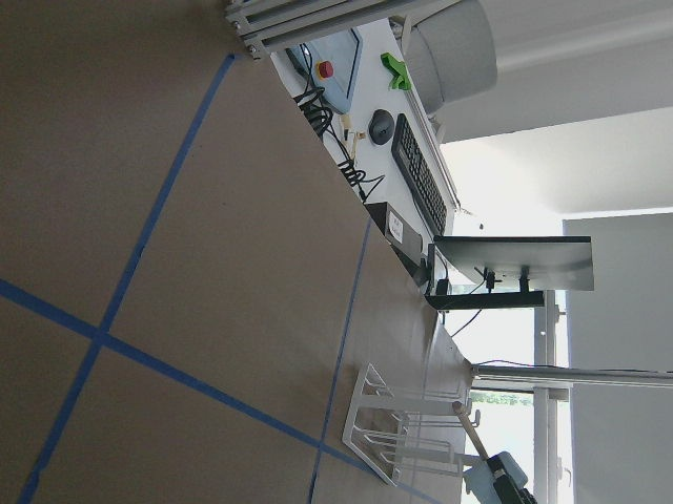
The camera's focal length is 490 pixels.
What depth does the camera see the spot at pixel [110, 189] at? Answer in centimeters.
41.0
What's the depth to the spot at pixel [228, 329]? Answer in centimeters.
53.0
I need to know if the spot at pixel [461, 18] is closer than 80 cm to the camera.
No.
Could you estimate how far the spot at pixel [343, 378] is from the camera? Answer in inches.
29.7
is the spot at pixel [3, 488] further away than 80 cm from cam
No.
